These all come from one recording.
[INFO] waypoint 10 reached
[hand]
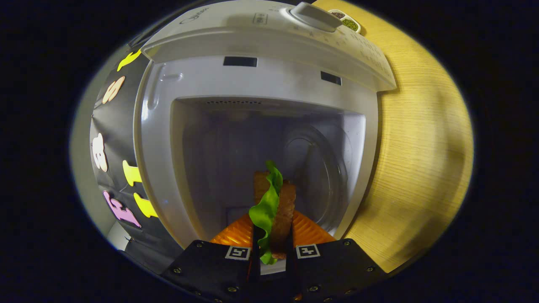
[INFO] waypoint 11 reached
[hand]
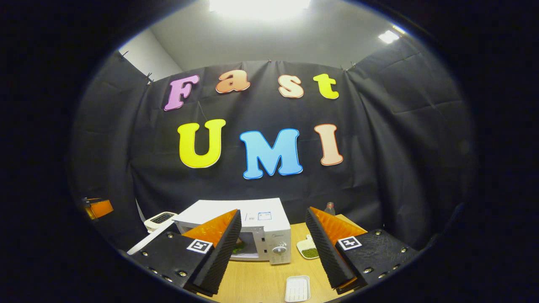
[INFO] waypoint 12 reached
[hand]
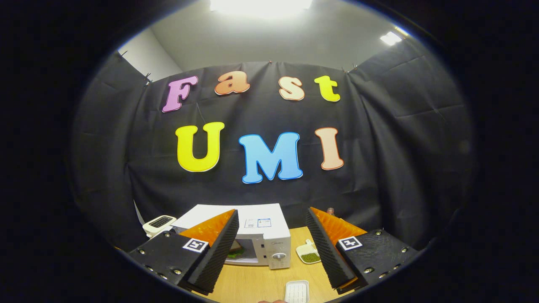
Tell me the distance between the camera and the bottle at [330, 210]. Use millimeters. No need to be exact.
The depth of the bottle at [330, 210] is 511 millimeters.
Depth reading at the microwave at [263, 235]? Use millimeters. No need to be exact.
The microwave at [263, 235] lies at roughly 324 millimeters from the camera.
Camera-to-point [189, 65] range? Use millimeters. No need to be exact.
The distance from the camera to point [189, 65] is 1380 millimeters.
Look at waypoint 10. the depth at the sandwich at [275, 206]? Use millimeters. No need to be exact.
From where the picture was taken, the sandwich at [275, 206] is about 107 millimeters away.
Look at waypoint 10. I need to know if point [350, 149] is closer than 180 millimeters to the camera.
yep
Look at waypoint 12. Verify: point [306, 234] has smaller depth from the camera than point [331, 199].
yep
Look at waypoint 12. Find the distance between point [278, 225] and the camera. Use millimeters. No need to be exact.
The distance between the lens and point [278, 225] is 382 millimeters.
